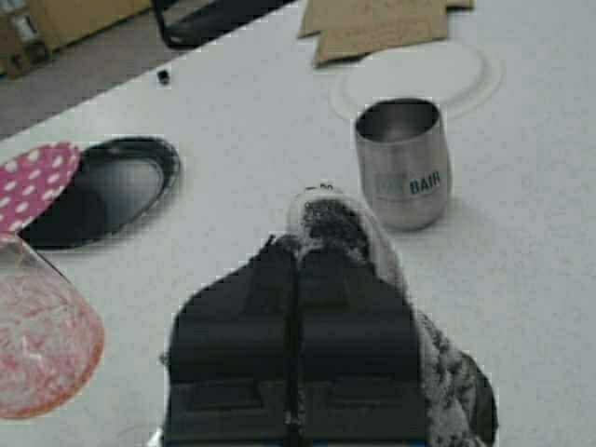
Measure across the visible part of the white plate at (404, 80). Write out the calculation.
Actual size ≈ 20.9 cm
Edges: (335, 81), (500, 79)
Size in pixels = √((500 - 335)² + (81 - 79)²) = 165 px
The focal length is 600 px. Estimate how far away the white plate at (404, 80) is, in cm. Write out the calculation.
Distance from the camera = focal length × actual size / size in pixels = 600 × 20.9 / 165 = 76.0 cm
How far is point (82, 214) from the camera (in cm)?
68.6
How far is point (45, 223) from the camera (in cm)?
68.6
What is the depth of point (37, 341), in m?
0.327
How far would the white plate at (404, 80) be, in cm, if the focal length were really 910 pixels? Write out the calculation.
Distance from the camera = focal length × actual size / size in pixels = 910 × 20.9 / 165 = 115.3 cm
